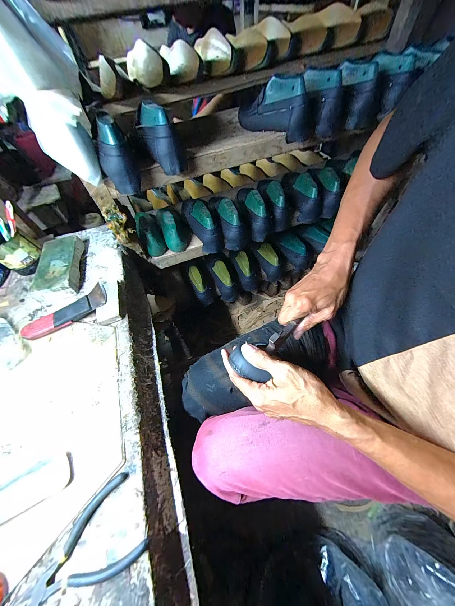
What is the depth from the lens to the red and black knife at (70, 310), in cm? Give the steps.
Edge pixels: (24, 339), (105, 291)
True span across the view ≈ 20.9 cm
Span in the image = √((105 − 24)² + (339 − 291)²) = 94 px
Focal length ≈ 210 px
Depth = focal length × true span / span in the image = 210 × 20.9 / 94 = 46.7 cm
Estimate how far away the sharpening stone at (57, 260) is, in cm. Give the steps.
Edge pixels: (57, 237), (57, 291)
True span across the view ≈ 13.6 cm
Span in the image = 291 − 237 = 54 px
Depth = focal length × true span / span in the image = 210 × 13.6 / 54 = 52.9 cm
